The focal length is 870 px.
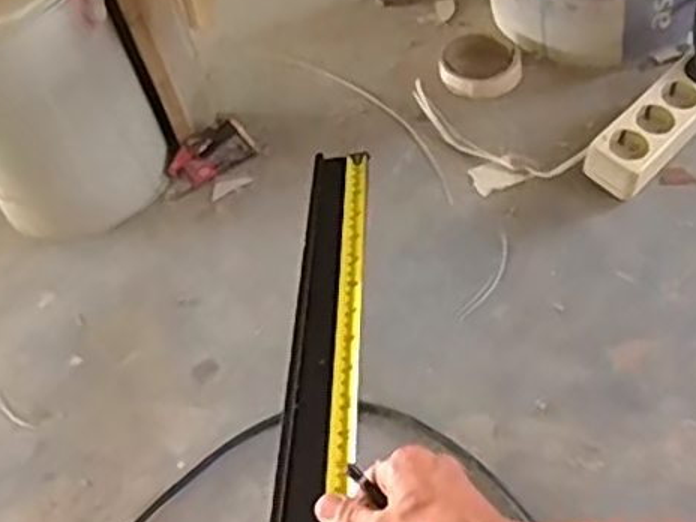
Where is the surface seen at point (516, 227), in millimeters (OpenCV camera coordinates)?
(156, -31, 794)

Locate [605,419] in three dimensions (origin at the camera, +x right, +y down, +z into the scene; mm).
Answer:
(196, 121, 655)

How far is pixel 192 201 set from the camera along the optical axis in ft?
2.91

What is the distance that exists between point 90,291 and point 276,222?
177 mm

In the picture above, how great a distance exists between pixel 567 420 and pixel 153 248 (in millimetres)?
422

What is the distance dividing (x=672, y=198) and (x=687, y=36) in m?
0.21

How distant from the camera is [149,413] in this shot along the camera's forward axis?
73.8 cm

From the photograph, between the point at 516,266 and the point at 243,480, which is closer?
the point at 243,480

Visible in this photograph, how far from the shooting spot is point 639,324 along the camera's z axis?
2.311 ft

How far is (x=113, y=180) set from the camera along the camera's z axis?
2.802 feet

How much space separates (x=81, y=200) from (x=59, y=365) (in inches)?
6.24

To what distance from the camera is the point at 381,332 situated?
2.439 ft

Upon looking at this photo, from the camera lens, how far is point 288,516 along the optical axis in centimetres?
55.2

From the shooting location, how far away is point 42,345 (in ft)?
2.62

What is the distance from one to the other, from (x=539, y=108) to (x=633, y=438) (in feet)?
1.26

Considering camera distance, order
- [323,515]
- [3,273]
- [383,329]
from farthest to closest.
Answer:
[3,273]
[383,329]
[323,515]

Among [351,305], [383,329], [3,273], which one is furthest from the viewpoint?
[3,273]

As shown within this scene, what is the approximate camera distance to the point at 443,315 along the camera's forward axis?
74.4cm

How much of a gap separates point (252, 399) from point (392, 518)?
0.26m

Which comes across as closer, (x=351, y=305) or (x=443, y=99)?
(x=351, y=305)

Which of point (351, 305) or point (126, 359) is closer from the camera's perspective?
point (351, 305)

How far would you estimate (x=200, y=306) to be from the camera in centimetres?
80.2

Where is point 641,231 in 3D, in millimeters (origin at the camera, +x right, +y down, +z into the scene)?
(263, -26, 759)
